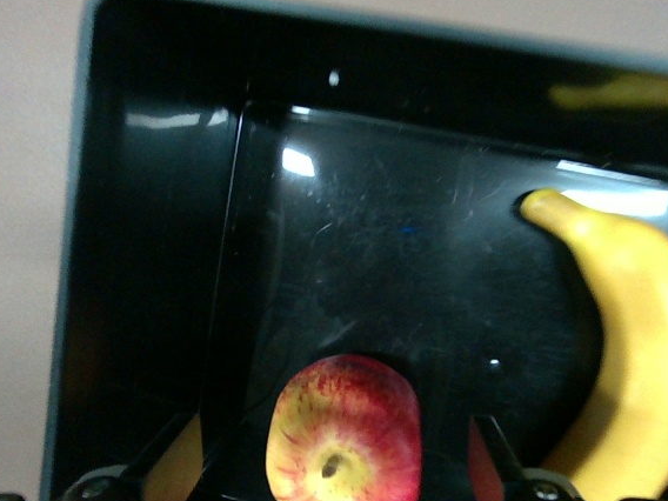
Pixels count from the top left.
Input: Compute the left/right, up/down and forward/back components of the move to the apple at (345, 443), in the hand frame. Tell me briefly.
Output: I'd say 0.1 inches right, 0.2 inches down and 0.4 inches forward.
Input: Is the banana at (630, 440) positioned less than 3.3 inches from the arm's fingertips?
Output: no
